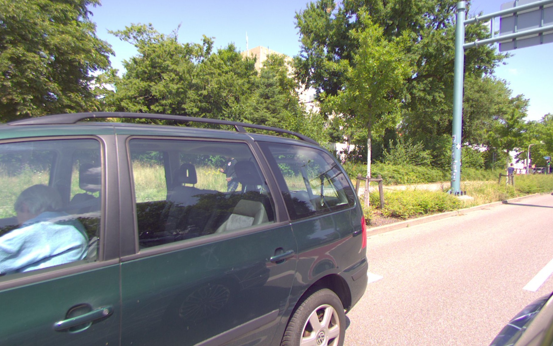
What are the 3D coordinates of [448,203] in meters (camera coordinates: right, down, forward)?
(5.59, 0.96, 10.78)

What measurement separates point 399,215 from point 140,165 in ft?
27.7

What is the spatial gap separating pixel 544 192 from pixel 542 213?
430 inches

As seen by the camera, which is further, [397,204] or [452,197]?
[452,197]

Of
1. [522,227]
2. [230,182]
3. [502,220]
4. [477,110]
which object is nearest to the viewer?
[230,182]

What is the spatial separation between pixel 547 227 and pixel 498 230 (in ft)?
5.15

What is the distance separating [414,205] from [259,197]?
6922 mm

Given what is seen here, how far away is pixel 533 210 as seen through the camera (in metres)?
11.8

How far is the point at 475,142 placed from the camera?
41111mm

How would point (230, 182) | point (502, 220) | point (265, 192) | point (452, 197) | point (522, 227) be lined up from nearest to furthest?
1. point (230, 182)
2. point (265, 192)
3. point (522, 227)
4. point (502, 220)
5. point (452, 197)

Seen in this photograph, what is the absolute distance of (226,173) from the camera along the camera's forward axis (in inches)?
71.9

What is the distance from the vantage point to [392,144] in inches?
916

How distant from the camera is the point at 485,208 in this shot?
12.3 metres

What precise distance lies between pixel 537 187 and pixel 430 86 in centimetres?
918

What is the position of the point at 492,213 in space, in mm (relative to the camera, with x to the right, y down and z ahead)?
(6922, 1264, 10707)

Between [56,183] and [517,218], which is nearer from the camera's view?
[56,183]

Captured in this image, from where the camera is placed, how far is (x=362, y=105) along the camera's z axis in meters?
8.92

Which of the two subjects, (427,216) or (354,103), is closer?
(354,103)

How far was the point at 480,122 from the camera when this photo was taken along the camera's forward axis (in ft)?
109

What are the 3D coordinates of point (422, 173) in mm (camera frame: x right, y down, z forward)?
(10355, 34, 23425)

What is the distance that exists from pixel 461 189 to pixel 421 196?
19.4 feet

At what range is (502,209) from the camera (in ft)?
39.7

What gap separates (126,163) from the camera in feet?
5.13
